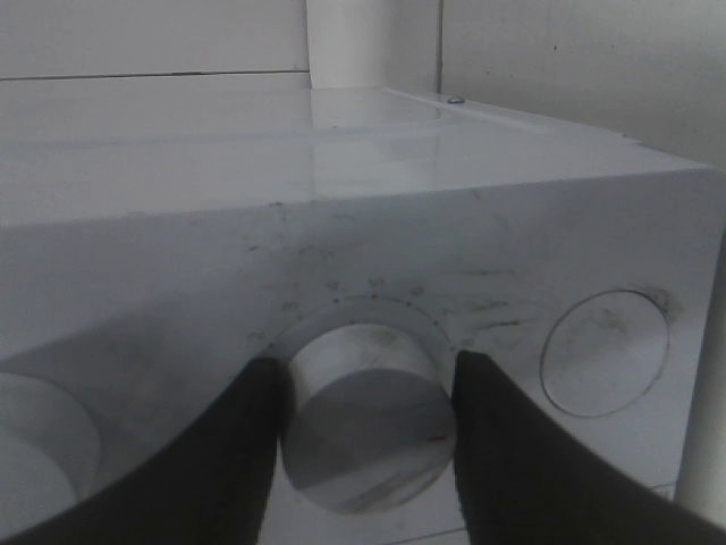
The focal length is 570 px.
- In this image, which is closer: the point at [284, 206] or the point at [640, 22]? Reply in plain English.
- I'd say the point at [284, 206].
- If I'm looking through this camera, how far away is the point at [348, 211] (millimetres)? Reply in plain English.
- Its depth is about 116mm.
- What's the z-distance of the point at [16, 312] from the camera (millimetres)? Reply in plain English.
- The camera is 109mm from the point at [16, 312].
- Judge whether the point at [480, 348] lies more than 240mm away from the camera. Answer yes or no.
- No.
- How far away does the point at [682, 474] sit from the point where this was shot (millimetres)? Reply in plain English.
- 185mm or so.
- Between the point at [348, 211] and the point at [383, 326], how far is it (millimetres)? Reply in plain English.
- Around 27mm, point to point.
